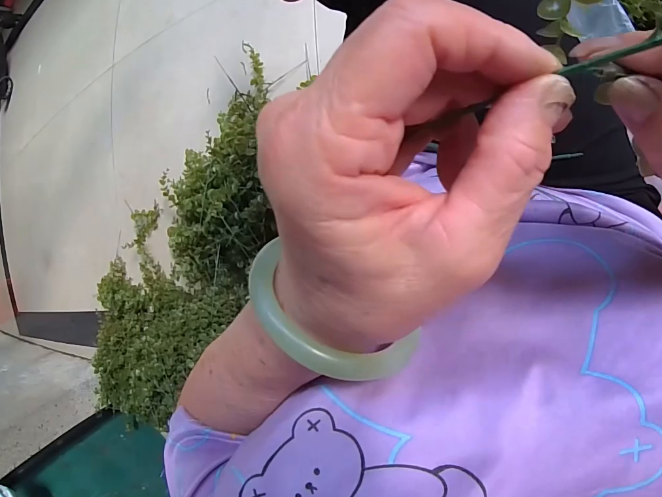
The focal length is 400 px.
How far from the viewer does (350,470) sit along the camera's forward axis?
0.147 m

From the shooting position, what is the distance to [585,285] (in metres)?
0.168

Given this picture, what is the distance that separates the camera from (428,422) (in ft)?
0.491

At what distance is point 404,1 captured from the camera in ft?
0.243

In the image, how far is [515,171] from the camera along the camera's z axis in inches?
3.51

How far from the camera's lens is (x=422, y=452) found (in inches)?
5.64

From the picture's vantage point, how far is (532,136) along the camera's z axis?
0.088 metres

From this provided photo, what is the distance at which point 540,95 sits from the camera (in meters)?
0.085

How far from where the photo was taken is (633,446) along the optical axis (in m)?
0.117

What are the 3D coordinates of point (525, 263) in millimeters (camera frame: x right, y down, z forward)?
(101, 8, 193)
